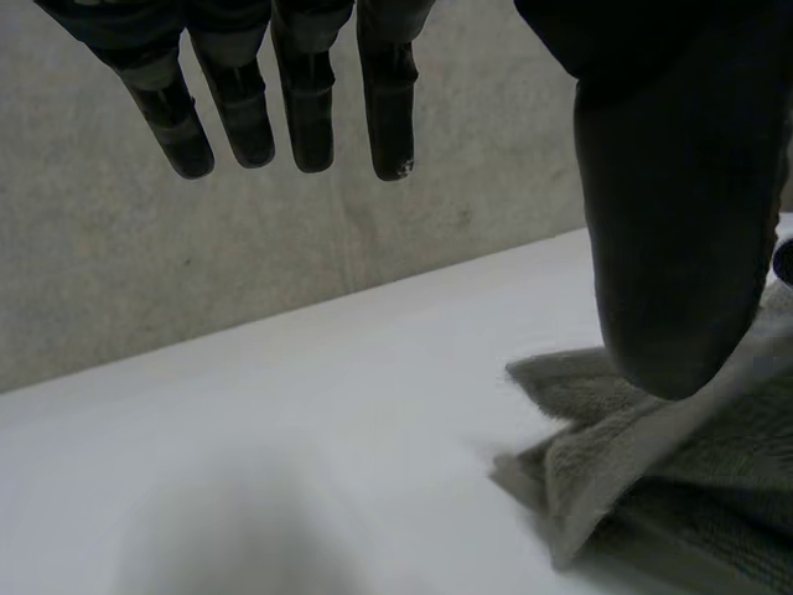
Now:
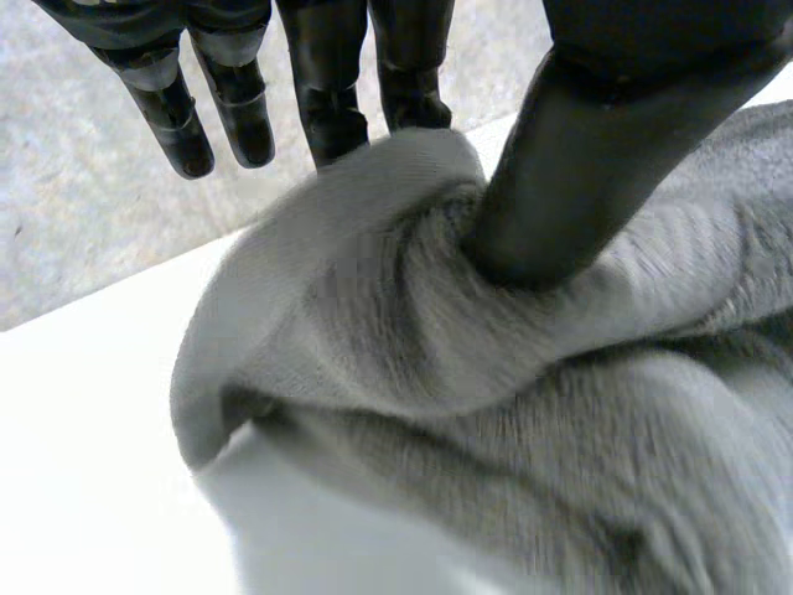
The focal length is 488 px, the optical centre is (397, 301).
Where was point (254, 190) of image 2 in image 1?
[386, 255]
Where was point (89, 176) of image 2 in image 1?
[255, 220]
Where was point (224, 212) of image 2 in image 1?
[356, 271]
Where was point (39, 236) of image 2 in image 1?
[202, 269]
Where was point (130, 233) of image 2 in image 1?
[275, 277]
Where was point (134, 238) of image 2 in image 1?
[277, 282]
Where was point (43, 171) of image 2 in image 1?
[220, 213]
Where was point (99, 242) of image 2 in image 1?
[248, 281]
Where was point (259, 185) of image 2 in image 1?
[391, 251]
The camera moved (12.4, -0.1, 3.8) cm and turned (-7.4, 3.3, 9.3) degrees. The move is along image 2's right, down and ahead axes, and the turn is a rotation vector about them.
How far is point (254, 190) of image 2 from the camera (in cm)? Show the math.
Match in image 1: (386, 255)
Lens distortion: small
Without the rotation = (386, 255) rotated by (7.4, -3.3, -9.3) degrees = (345, 195)
Shift in x = 345 - 254 = 91 px
Pixels from centre = 345 - 397 = -52 px
Depth = (focal length × move right - pixels from centre × move ahead) / shift = (488 × 12.4 - (-52) × 3.8) / 91 = (6051.2 - (-197.6)) / 91 = 6248.8 / 91 = 68.7 cm
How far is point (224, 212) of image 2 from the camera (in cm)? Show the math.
Match in image 1: (356, 271)
Lens distortion: small
Without the rotation = (356, 271) rotated by (7.4, -3.3, -9.3) degrees = (317, 216)
Shift in x = 317 - 224 = 93 px
Pixels from centre = 317 - 397 = -80 px
Depth = (focal length × move right - pixels from centre × move ahead) / shift = (488 × 12.4 - (-80) × 3.8) / 93 = (6051.2 - (-304)) / 93 = 6355.2 / 93 = 68.3 cm
